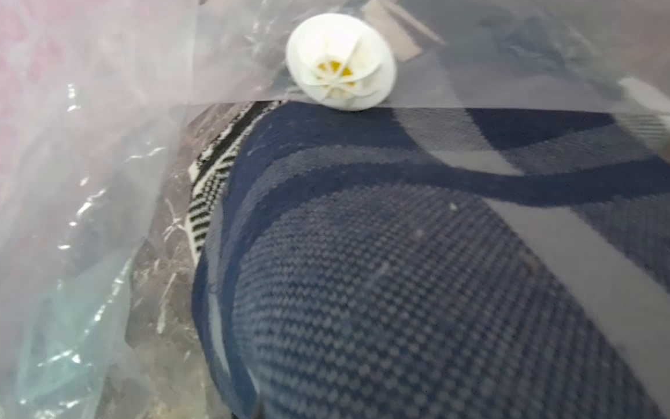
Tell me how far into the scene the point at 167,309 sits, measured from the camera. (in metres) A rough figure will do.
0.40

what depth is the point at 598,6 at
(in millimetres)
253

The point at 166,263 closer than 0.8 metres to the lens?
Yes

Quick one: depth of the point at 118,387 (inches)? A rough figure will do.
16

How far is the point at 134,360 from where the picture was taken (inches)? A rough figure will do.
16

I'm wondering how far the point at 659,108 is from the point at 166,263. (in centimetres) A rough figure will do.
43

